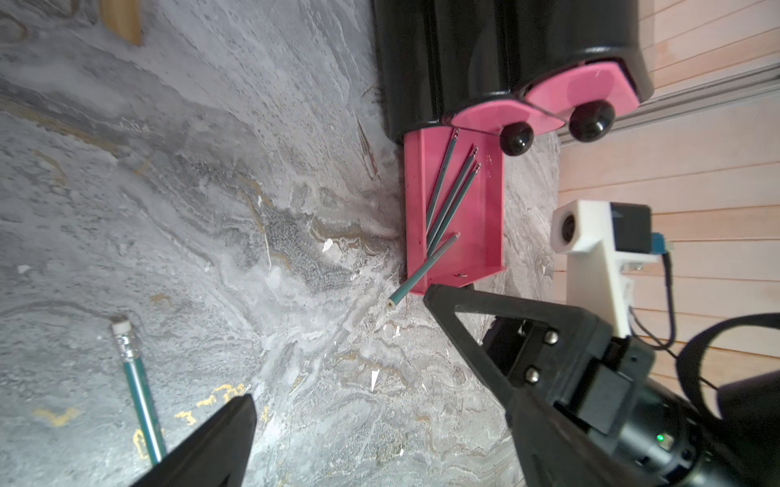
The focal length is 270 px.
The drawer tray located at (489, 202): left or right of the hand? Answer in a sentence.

Horizontally, the drawer tray located at (489, 202) is offset from the gripper to the right.

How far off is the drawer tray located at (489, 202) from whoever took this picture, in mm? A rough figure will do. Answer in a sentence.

The estimated depth of the drawer tray located at (489, 202) from the camera is 363 millimeters.

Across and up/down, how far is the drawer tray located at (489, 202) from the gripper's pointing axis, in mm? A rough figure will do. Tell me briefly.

Go 141 millimeters right and 26 millimeters down.

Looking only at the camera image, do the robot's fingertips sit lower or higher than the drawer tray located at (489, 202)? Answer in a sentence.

The robot's fingertips are lower in the camera image.

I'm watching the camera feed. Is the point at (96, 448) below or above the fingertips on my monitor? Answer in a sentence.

In the photo, the point at (96, 448) is below the fingertips.

